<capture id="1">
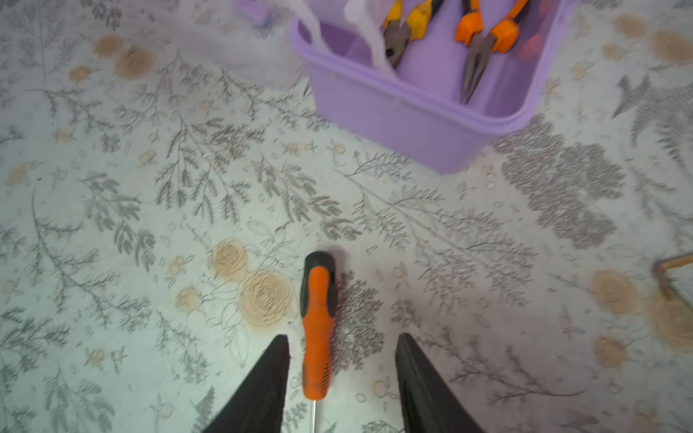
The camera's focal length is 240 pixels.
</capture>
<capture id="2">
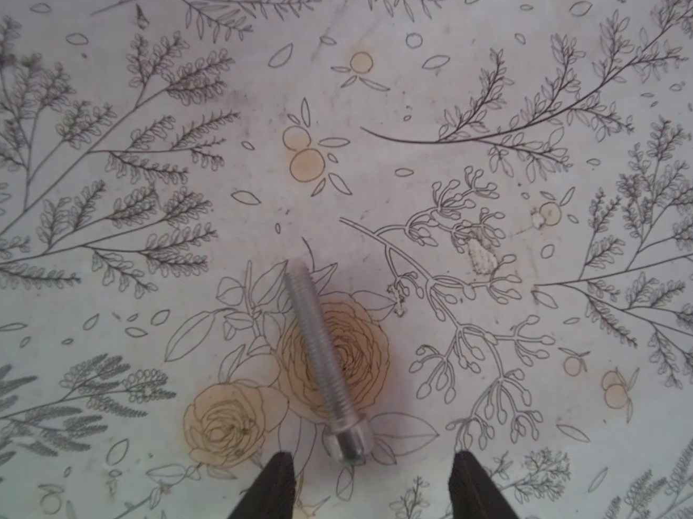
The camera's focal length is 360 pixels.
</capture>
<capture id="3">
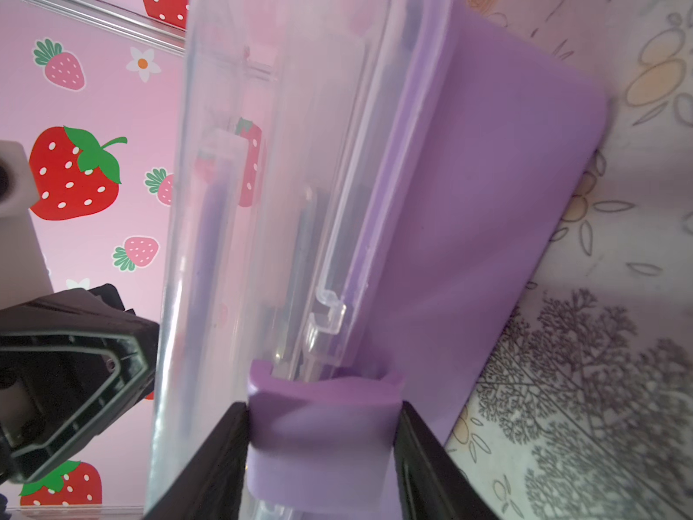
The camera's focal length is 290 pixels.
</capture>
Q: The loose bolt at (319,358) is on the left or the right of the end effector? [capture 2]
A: left
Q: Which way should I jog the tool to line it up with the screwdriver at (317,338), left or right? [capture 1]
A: left
